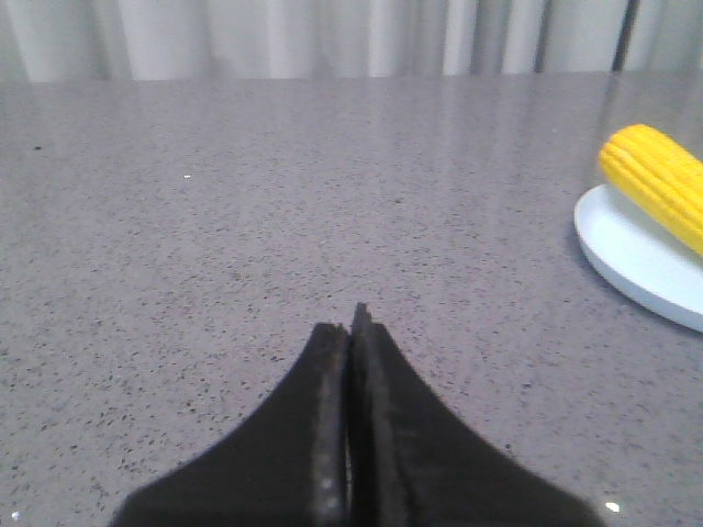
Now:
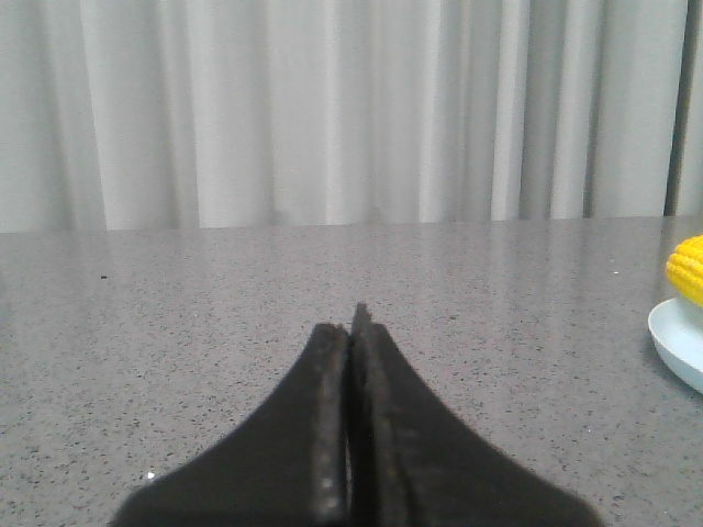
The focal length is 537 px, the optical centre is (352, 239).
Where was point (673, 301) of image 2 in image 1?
[602, 187]
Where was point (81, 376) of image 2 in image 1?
[35, 271]
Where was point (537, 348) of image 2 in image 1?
[473, 235]
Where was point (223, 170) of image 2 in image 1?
[153, 14]
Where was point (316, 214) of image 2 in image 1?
[261, 66]
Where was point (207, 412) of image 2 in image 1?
[165, 309]
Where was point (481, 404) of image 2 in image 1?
[419, 296]
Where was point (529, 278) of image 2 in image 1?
[474, 152]
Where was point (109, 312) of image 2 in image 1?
[50, 193]
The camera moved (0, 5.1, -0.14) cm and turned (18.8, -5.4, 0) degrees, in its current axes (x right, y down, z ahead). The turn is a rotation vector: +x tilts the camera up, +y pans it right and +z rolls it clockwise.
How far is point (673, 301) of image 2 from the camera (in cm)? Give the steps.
Same point in image 1: (602, 187)
Lens distortion: small
Corrected for the turn = (602, 187) rotated by (-18.8, 5.4, 0) degrees = (674, 368)
Shift in y = 368 - 301 = 67 px
Pixels from centre = 368 - 239 = 129 px
Depth = (focal length * move down - pixels from centre * move ahead) / shift = (537 * 5.1 - 129 * (-0.14)) / 67 = (2738.7 - (-18.06)) / 67 = 2756.76 / 67 = 41.1 cm
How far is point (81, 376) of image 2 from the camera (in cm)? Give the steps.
Same point in image 1: (35, 271)
Lens distortion: small
Corrected for the turn = (35, 271) rotated by (-18.8, 5.4, 0) degrees = (79, 452)
Shift in y = 452 - 376 = 76 px
Pixels from centre = 452 - 239 = 213 px
Depth = (focal length * move down - pixels from centre * move ahead) / shift = (537 * 5.1 - 213 * (-0.14)) / 76 = (2738.7 - (-29.82)) / 76 = 2768.52 / 76 = 36.4 cm
